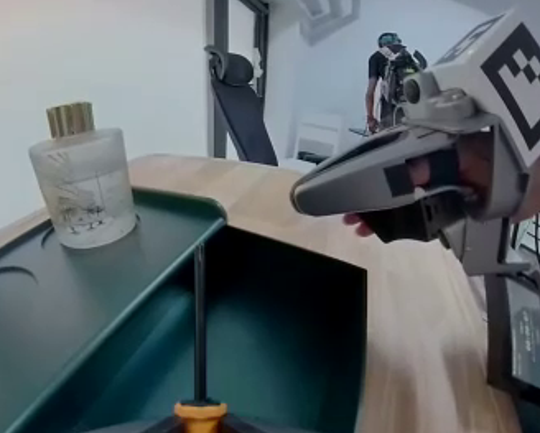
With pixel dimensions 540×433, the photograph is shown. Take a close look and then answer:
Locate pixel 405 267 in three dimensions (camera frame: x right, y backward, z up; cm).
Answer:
(17.6, -31.7, -5.6)

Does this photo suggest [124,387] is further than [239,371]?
No

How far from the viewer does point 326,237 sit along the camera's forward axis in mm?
349

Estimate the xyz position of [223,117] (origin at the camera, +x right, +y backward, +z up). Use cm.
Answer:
(-15.2, -90.9, 35.8)

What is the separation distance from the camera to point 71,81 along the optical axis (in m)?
0.668

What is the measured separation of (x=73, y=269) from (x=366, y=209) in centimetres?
18.6

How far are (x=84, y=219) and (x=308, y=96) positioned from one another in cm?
289.0

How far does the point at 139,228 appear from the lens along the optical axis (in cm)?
17.1

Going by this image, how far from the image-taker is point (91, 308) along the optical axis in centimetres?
9.7

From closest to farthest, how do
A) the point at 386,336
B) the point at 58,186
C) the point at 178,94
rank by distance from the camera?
the point at 58,186
the point at 386,336
the point at 178,94

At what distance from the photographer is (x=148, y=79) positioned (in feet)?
3.458

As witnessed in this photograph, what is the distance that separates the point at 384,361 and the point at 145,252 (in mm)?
201

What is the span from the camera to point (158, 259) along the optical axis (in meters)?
0.142

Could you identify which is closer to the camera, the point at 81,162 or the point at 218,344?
the point at 81,162

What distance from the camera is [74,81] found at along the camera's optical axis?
0.681 meters

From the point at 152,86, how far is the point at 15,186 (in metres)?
0.782

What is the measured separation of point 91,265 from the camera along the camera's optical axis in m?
0.126

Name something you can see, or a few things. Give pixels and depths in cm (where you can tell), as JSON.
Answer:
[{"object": "open drawer", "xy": [287, 336], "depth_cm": 18.2}, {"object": "small glass bottle", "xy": [81, 175]}]
